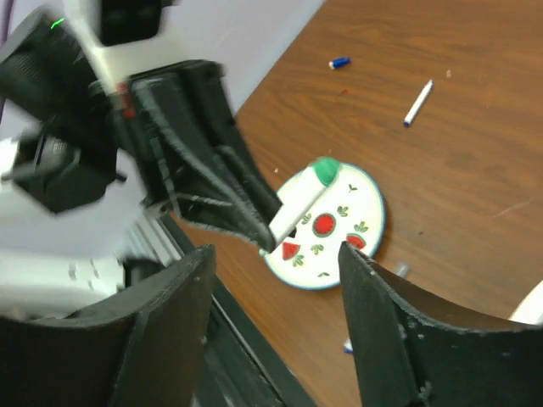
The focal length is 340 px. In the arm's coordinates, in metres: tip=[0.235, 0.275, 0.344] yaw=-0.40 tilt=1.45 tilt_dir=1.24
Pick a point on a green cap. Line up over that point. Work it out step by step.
Green cap: at (325, 167)
Spot straight below the gripper: (412, 349)
Gap right in the image ≈ 0.029 m (as if seen from straight overhead; perspective puts the point's pixel left of the landing spot)
Gap up in the image ≈ 0.033 m
Image right, in the arm's axes = (cos(yaw), sin(yaw)) = (cos(-0.40), sin(-0.40)) = (0.921, -0.389)
Image up, in the arm's axes = (-sin(yaw), cos(yaw)) = (0.389, 0.921)
Move = gap right × image right + gap up × image up = 0.029 × (0.921, -0.389) + 0.033 × (0.389, 0.921) = (0.040, 0.019) m
New position = tip + move = (0.235, 0.275) + (0.040, 0.019) = (0.275, 0.294) m
Length of the move = √(0.040² + 0.019²) = 0.044 m
Lined up already (within 0.02 m)? 0.044 ≥ 0.02, so no
